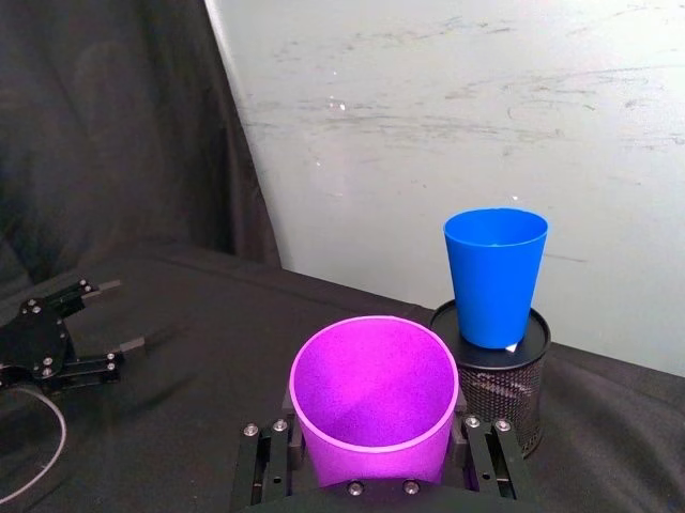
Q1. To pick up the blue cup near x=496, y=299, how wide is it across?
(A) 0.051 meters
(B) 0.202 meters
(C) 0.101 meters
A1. (A) 0.051 meters

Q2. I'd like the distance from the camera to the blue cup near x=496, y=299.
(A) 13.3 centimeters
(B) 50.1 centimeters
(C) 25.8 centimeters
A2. (C) 25.8 centimeters

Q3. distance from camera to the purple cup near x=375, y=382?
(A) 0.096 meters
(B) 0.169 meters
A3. (B) 0.169 meters

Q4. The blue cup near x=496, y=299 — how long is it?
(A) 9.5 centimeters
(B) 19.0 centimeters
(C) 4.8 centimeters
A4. (A) 9.5 centimeters

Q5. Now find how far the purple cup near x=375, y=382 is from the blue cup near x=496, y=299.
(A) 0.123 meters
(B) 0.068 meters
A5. (A) 0.123 meters

